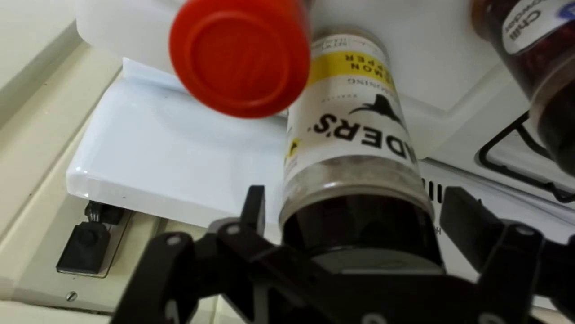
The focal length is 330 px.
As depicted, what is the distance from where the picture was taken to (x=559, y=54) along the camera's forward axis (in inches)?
5.03

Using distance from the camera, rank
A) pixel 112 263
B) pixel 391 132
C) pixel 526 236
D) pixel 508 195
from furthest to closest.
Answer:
pixel 508 195
pixel 112 263
pixel 391 132
pixel 526 236

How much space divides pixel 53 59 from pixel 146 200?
9.63 inches

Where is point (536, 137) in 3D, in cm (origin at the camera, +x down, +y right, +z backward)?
(-2.4, 23.0, -30.7)

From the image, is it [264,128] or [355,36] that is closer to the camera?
[355,36]

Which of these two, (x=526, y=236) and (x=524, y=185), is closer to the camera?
(x=526, y=236)

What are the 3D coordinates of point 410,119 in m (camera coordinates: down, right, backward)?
(-0.034, 0.095, -0.258)

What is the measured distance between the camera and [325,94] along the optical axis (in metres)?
0.162

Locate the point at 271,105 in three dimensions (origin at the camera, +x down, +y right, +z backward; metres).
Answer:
(-0.020, -0.006, -0.112)

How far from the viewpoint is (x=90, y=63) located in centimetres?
40.1

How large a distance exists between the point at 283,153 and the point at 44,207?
205mm

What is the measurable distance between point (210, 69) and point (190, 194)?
17.0cm

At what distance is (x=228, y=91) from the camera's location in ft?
0.360

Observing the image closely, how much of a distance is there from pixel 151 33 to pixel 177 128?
8.0 centimetres

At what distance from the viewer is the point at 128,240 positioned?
272 millimetres

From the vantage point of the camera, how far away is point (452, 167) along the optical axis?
36.8 centimetres

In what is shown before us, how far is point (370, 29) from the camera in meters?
0.206

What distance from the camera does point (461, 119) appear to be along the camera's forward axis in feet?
0.837

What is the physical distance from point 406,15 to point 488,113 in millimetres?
156

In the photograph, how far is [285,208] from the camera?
0.458 ft

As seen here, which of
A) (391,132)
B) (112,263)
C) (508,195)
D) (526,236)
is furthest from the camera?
(508,195)

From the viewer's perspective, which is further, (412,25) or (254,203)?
(412,25)

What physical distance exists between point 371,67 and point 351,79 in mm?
19
